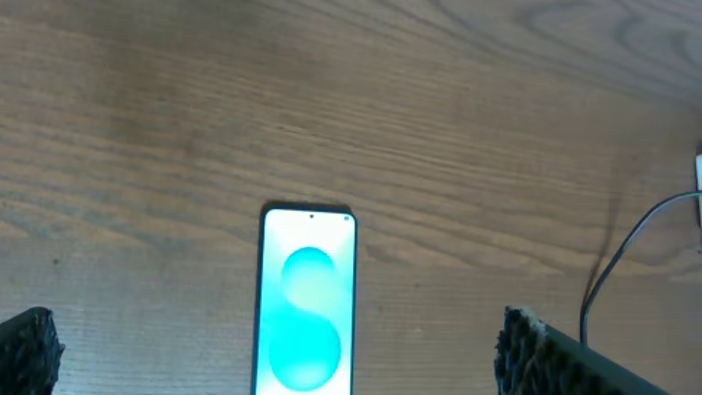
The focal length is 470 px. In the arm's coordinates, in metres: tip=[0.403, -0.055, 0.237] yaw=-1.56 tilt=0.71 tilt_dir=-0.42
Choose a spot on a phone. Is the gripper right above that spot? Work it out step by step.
Phone: at (307, 244)
Where the gripper would land: (163, 283)
Offset right in the image ≈ 0.101 m
Offset up in the image ≈ 0.028 m
Image right, in the arm's axes = (cos(yaw), sin(yaw)) = (cos(-1.56), sin(-1.56)) = (0.011, -1.000)
Image up, in the arm's axes = (-sin(yaw), cos(yaw)) = (1.000, 0.011)
Move = offset right × image right + offset up × image up = 0.101 × (0.011, -1.000) + 0.028 × (1.000, 0.011) = (0.029, -0.101) m
Goal = tip + move = (0.403, -0.055) + (0.029, -0.101) = (0.432, -0.156) m
Distance to move = √(0.029² + (-0.101)²) = 0.105 m
Lined up (within 0.02 m)? 0.105 ≥ 0.02, so no
